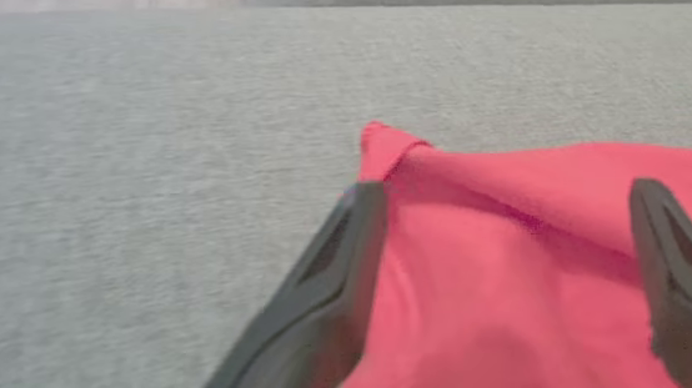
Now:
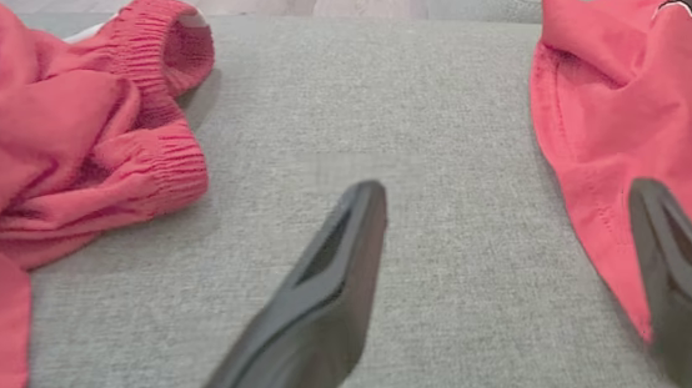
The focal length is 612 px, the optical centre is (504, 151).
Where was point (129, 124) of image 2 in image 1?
out of view
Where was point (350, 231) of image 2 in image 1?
on the gripper
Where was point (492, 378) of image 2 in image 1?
out of view
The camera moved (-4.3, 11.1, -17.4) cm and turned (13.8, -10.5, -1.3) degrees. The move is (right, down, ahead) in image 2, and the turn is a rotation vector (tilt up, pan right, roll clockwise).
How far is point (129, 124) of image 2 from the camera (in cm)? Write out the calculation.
Same point in image 1: out of view, so can't triangulate
Depth by eye ≈ 23.2 cm
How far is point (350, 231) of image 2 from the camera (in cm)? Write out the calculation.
Same point in image 1: it moves with the camera, so can't triangulate
Depth by eye ≈ 9.2 cm
